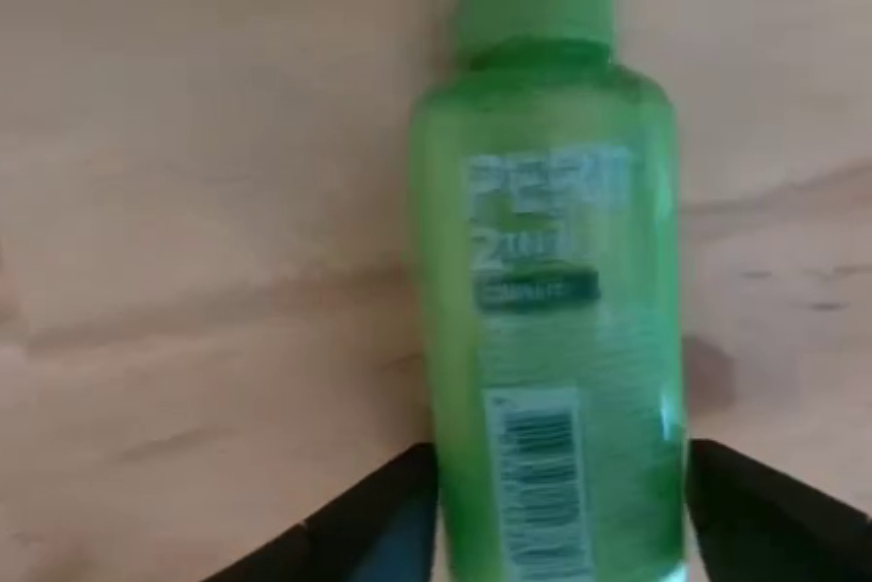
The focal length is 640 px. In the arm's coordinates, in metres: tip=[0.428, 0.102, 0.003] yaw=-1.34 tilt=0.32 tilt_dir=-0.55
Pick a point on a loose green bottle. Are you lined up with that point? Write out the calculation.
Loose green bottle: at (558, 335)
Spot straight below the gripper: (574, 462)
Gap right in the picture ≈ -0.011 m
Gap up in the picture ≈ 0.024 m
Picture right, in the arm's axes = (cos(yaw), sin(yaw)) = (cos(-1.34), sin(-1.34)) = (0.229, -0.973)
Picture up, in the arm's axes = (-sin(yaw), cos(yaw)) = (0.973, 0.229)
Move = gap right × picture right + gap up × picture up = -0.011 × (0.229, -0.973) + 0.024 × (0.973, 0.229) = (0.021, 0.016) m
New position = tip + move = (0.428, 0.102) + (0.021, 0.016) = (0.449, 0.118) m
Length of the move = √(0.021² + 0.016²) = 0.026 m
Lined up (within 0.02 m)? 0.026 ≥ 0.02, so no
